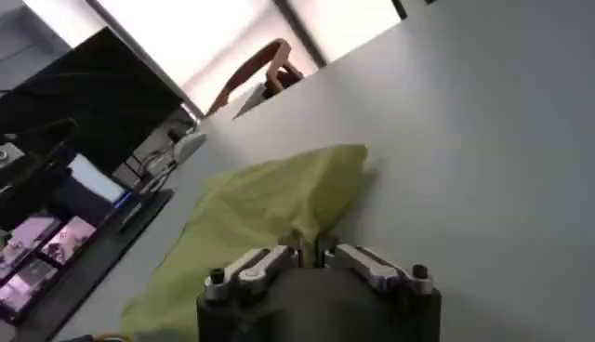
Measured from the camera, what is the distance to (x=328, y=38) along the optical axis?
174.0cm

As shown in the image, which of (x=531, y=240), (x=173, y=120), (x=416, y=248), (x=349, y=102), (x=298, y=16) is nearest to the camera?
(x=531, y=240)

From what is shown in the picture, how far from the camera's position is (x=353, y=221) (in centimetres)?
23.2

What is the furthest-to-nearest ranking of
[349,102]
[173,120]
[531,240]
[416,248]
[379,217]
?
[173,120] > [349,102] > [379,217] > [416,248] > [531,240]

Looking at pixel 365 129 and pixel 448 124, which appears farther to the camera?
pixel 365 129

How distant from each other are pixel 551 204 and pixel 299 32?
5.971ft

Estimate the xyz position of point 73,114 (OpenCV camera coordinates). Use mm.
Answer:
(-668, -182, 895)

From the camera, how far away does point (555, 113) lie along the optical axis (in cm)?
18.4

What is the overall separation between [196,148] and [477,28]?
2.297 ft

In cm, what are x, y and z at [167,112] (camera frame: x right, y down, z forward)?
(-46.7, -22.4, 107.4)

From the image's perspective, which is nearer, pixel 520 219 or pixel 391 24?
pixel 520 219

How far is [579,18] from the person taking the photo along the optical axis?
0.230 m

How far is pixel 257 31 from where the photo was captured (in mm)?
1885

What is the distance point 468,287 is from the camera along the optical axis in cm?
15.0

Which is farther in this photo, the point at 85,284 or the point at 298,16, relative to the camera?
the point at 298,16

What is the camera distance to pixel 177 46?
2.192 m

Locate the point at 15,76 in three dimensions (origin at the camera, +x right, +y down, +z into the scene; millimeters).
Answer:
(-2053, -720, 2193)

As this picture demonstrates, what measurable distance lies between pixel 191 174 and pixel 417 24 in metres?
0.502

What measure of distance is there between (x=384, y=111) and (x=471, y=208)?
0.543 ft

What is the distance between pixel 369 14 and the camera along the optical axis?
155.9cm

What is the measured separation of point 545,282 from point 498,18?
28.2cm

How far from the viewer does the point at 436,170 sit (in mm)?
214

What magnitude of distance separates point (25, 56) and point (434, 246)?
3.085m
